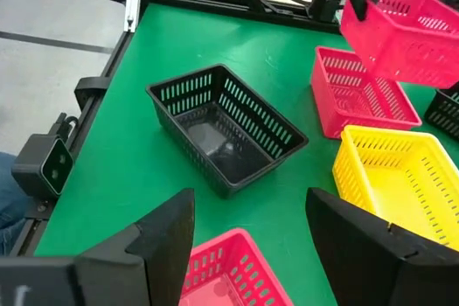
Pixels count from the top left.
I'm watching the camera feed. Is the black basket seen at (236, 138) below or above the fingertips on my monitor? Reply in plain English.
The black basket seen at (236, 138) appears above the fingertips in the picture.
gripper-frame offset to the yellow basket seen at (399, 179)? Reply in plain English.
The TCP reaches the yellow basket seen at (399, 179) after a tool-frame translation of 0.199 m right, 0.095 m down and 0.207 m forward.
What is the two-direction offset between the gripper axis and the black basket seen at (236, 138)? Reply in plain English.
In the gripper's frame, pointing the fingers straight at the black basket seen at (236, 138) calls for a shift of 0.004 m right and 0.053 m down.
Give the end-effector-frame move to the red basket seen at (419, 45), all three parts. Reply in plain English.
The arm brings its fingertips to the red basket seen at (419, 45) by translating the gripper 0.178 m right, 0.056 m up and 0.196 m forward.
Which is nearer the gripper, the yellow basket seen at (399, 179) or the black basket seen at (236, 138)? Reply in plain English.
The hand is nearer to either the black basket seen at (236, 138) or the yellow basket seen at (399, 179), and that one is the black basket.
